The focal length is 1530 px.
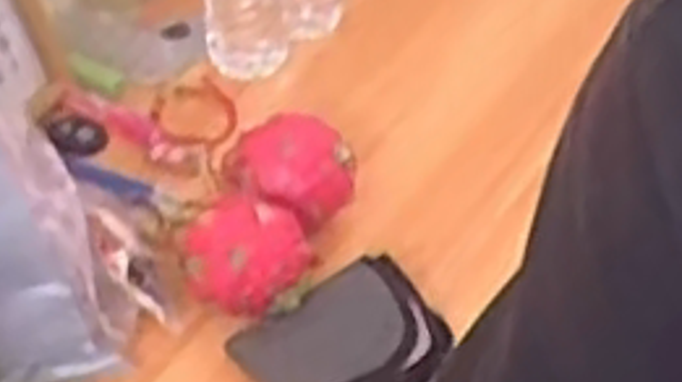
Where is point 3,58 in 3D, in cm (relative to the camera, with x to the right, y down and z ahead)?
(-25.6, -10.0, 116.3)

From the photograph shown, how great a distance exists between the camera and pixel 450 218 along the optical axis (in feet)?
3.57

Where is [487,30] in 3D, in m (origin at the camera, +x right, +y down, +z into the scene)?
(0.123, -0.135, 1.278)

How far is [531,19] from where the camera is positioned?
49.86 inches

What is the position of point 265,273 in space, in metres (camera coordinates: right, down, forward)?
(-0.048, 0.052, 0.981)

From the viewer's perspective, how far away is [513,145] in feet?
3.72

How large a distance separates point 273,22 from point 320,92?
69 mm

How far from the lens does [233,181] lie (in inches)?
42.14

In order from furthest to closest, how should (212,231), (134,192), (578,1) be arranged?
(578,1)
(134,192)
(212,231)

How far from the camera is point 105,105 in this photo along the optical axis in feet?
3.96

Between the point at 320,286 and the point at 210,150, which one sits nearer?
the point at 320,286

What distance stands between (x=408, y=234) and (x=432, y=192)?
0.154 ft

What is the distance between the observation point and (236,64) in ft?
4.04

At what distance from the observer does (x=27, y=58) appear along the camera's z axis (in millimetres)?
1215

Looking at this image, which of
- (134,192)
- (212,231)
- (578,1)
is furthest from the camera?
(578,1)

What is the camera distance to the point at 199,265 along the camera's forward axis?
1010 mm

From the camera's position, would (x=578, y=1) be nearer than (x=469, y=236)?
No

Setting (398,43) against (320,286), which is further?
(398,43)

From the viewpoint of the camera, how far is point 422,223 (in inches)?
42.71

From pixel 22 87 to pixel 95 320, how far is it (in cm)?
26.8

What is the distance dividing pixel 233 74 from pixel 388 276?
27.9 centimetres

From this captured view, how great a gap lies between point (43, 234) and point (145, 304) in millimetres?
115

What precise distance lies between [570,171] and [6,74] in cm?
85.8
